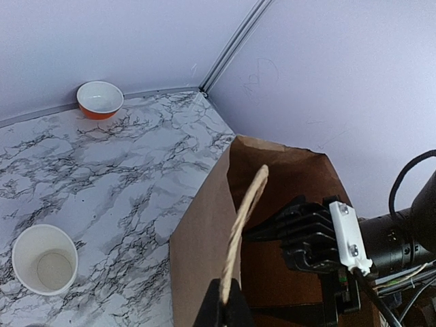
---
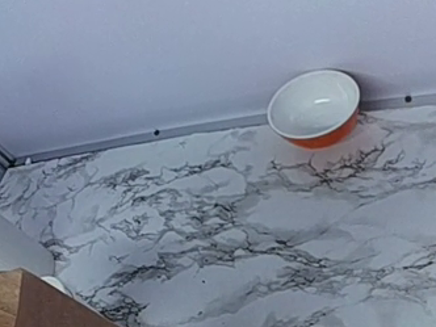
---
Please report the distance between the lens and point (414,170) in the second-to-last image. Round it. Around 19 inches
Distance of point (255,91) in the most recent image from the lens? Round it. Around 25 inches
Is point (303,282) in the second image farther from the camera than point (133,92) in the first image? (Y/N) N
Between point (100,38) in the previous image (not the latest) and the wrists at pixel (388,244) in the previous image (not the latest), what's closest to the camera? The wrists at pixel (388,244) in the previous image (not the latest)
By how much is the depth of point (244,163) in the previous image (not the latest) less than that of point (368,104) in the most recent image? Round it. 13 inches
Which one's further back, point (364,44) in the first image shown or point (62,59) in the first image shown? Point (364,44) in the first image shown
